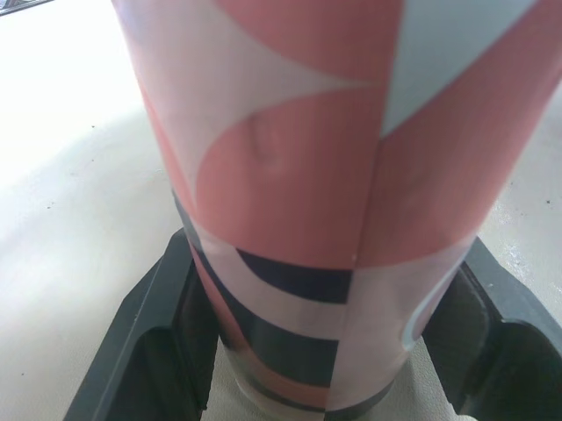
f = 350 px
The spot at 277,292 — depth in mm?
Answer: That's 54 millimetres.
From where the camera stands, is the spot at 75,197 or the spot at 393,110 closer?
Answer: Looks like the spot at 393,110.
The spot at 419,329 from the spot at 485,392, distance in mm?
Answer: roughly 15 millimetres
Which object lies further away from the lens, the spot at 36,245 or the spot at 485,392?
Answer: That would be the spot at 36,245.
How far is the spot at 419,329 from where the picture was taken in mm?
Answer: The spot at 419,329 sits about 67 millimetres away.
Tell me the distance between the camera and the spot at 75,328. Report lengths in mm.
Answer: It's roughly 100 millimetres from the lens.
